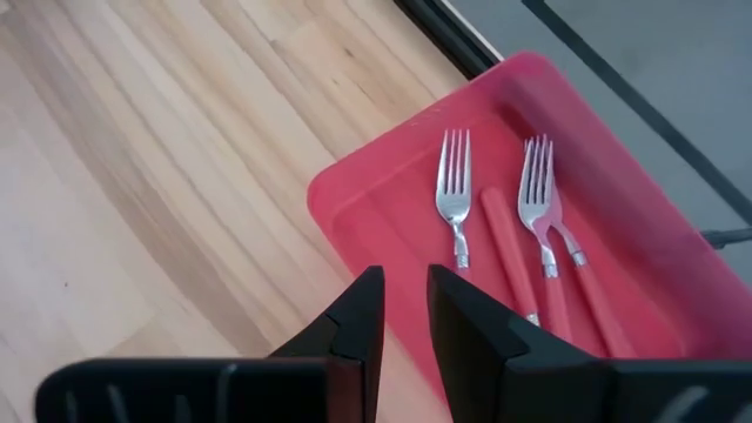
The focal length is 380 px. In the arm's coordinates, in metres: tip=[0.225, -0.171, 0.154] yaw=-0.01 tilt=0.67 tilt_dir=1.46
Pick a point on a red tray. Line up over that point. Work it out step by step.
Red tray: pixel (492, 254)
Spot straight below the gripper: (371, 309)
Offset right in the image ≈ 0.089 m
Offset up in the image ≈ 0.040 m
Image right, in the arm's axes = (cos(yaw), sin(yaw)) = (cos(-0.01), sin(-0.01)) = (1.000, -0.010)
Image up, in the arm's axes = (-sin(yaw), cos(yaw)) = (0.010, 1.000)
Move = offset right × image right + offset up × image up = 0.089 × (1.000, -0.010) + 0.040 × (0.010, 1.000) = (0.089, 0.039) m
Goal = tip + move = (0.225, -0.171) + (0.089, 0.039) = (0.314, -0.132) m
Distance to move = √(0.089² + 0.039²) = 0.097 m
Lined up already (within 0.02 m)? 0.097 ≥ 0.02, so no
